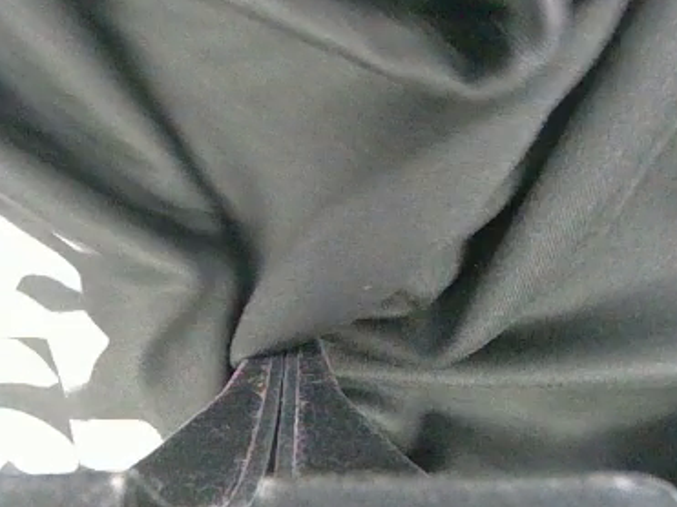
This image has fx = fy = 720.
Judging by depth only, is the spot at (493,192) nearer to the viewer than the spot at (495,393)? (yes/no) Yes.
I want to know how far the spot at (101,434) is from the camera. 17 cm.
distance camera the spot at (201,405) 15 cm.
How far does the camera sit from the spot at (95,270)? 15 cm.
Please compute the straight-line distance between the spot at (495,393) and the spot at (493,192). 5 cm.
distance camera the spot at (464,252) 14 cm.
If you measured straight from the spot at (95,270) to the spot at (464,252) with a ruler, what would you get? 8 cm.
